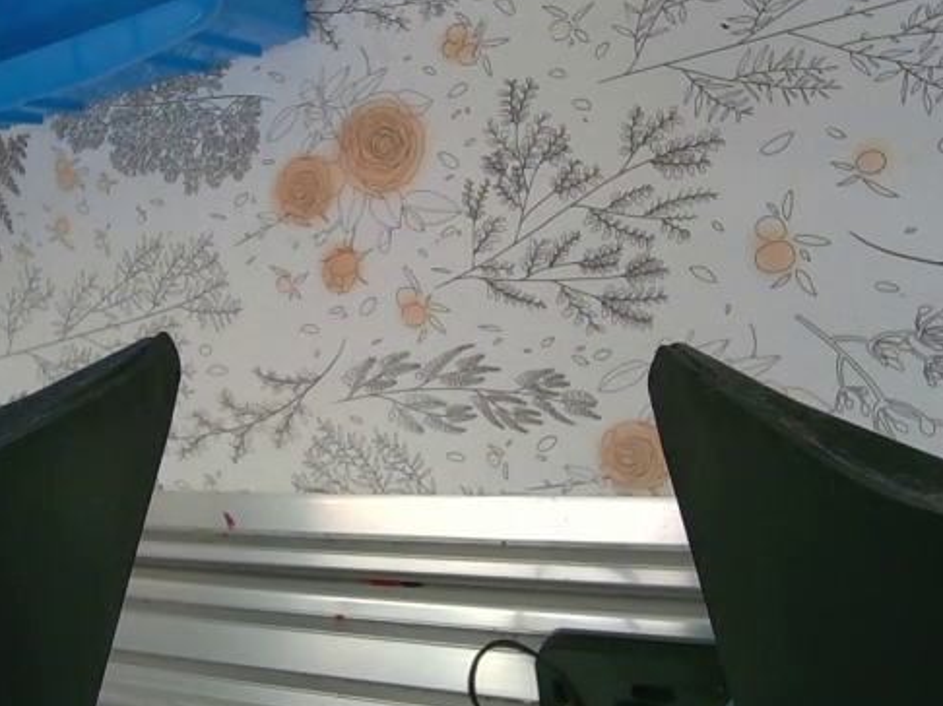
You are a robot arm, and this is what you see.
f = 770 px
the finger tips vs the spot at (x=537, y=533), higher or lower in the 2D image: Higher.
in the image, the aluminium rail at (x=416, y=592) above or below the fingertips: Below.
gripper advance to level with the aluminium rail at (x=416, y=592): 2.2 centimeters.
